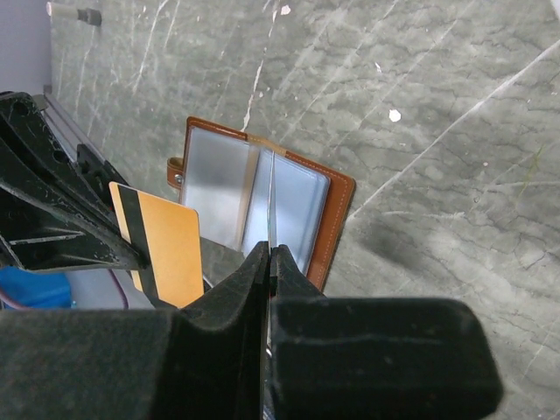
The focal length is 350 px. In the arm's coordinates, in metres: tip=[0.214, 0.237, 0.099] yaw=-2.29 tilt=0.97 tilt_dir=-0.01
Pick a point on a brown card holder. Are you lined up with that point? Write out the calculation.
Brown card holder: at (343, 185)
Spot straight below the gripper: (381, 213)
Offset right in the image ≈ -0.025 m
Offset up in the image ≈ 0.015 m
Image right, in the arm's axes = (cos(yaw), sin(yaw)) = (cos(-2.29), sin(-2.29)) = (-0.659, -0.752)
Image up, in the arm's axes = (-sin(yaw), cos(yaw)) = (0.752, -0.659)
Move = offset right × image right + offset up × image up = -0.025 × (-0.659, -0.752) + 0.015 × (0.752, -0.659) = (0.028, 0.009) m
Goal = tip + move = (0.214, 0.237) + (0.028, 0.009) = (0.242, 0.246) m
Distance to move = √(0.028² + 0.009²) = 0.029 m
Lined up (within 0.02 m)? 0.029 ≥ 0.02, so no
